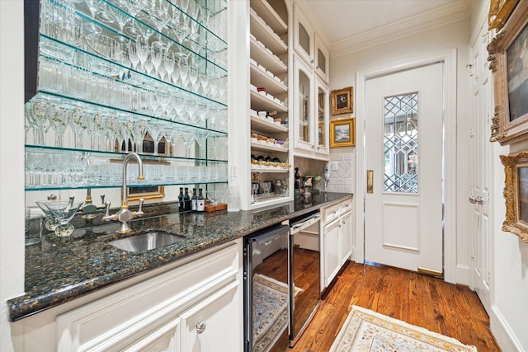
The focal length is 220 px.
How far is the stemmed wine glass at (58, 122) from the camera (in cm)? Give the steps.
Edge pixels: (58, 105), (59, 146)
Actual size ≈ 17.2 cm
Size in pixels = √((59 − 58)² + (146 − 105)²) = 41 px
Distance from the camera = focal length × actual size ÷ size in pixels = 220 × 17.2 ÷ 41 = 92.3 cm
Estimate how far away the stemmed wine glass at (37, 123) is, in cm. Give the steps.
Edge pixels: (36, 96), (35, 145)
Actual size ≈ 19.2 cm
Size in pixels = √((36 − 35)² + (145 − 96)²) = 49 px
Distance from the camera = focal length × actual size ÷ size in pixels = 220 × 19.2 ÷ 49 = 86.2 cm
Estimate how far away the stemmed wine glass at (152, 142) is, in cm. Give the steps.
Edge pixels: (149, 119), (149, 153)
Actual size ≈ 19.3 cm
Size in pixels = 153 − 119 = 34 px
Distance from the camera = focal length × actual size ÷ size in pixels = 220 × 19.3 ÷ 34 = 124.9 cm
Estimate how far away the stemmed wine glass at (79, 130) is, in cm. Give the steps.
Edge pixels: (77, 107), (78, 147)
Actual size ≈ 18.1 cm
Size in pixels = √((78 − 77)² + (147 − 107)²) = 40 px
Distance from the camera = focal length × actual size ÷ size in pixels = 220 × 18.1 ÷ 40 = 99.6 cm
